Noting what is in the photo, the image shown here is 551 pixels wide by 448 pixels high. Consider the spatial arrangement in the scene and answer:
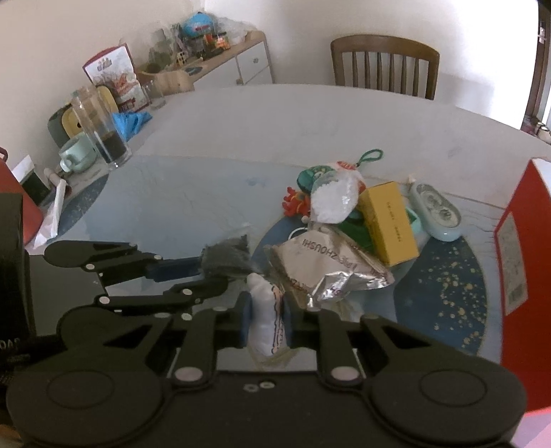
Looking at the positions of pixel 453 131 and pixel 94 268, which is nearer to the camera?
pixel 94 268

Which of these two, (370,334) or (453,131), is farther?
(453,131)

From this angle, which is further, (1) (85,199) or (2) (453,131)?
(1) (85,199)

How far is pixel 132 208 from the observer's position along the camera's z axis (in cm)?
36.6

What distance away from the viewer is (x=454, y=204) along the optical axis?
250mm

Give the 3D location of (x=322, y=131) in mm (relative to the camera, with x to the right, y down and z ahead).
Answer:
(76, -149, 406)

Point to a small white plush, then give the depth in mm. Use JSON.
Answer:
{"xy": [265, 313], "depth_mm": 132}

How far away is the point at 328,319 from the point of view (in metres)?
0.091

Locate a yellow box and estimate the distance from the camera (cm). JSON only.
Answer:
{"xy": [389, 224], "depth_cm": 21.4}

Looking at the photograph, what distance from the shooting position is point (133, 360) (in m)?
0.055

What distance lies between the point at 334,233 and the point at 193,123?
43.2 cm

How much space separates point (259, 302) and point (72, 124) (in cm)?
70.8

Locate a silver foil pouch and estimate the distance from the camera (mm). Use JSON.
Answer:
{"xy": [323, 260], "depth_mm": 207}

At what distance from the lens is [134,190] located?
39.9 centimetres

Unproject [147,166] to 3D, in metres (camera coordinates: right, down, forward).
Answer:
(-0.233, -0.107, 0.439)

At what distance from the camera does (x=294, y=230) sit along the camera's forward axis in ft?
0.924

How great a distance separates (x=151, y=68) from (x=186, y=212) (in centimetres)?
78.7

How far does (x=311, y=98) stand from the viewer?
496 mm

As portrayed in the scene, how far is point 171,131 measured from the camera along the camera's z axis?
1.706 feet

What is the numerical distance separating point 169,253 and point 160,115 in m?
0.484
